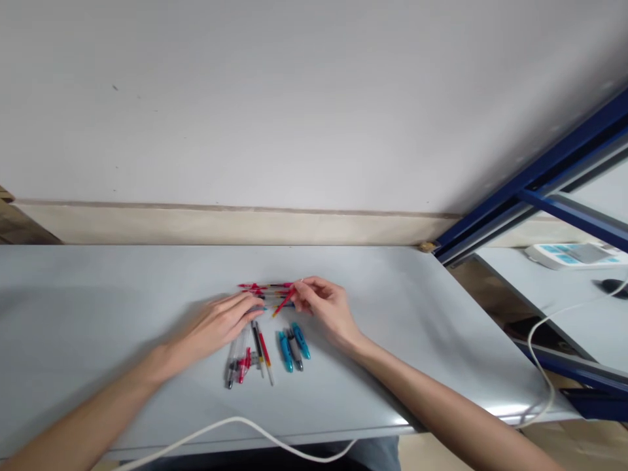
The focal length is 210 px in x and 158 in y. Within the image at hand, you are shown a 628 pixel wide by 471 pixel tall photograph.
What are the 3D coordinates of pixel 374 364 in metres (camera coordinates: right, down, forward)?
(0.075, 0.222, 0.288)

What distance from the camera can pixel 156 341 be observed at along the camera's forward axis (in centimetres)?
26.5

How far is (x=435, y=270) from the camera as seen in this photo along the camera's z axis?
0.540 m

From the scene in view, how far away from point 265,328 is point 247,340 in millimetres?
35

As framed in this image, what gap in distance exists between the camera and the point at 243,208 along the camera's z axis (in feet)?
1.349

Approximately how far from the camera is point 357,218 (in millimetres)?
483

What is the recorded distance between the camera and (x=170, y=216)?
0.385m

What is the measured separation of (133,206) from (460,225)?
0.701 m

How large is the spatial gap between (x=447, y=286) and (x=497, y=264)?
0.682ft

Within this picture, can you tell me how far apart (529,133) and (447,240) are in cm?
28.4

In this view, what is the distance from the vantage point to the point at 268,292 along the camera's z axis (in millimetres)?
387

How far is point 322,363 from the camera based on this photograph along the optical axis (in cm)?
31.2

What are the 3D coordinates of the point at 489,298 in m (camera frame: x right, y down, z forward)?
(0.830, 0.404, 1.170)

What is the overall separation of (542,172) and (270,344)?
0.572m

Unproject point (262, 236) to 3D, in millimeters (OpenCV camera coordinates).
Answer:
(-123, 3, 467)

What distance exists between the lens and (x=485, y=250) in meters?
0.611

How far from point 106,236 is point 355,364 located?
59.6 centimetres

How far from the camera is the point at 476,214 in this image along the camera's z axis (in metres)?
0.503
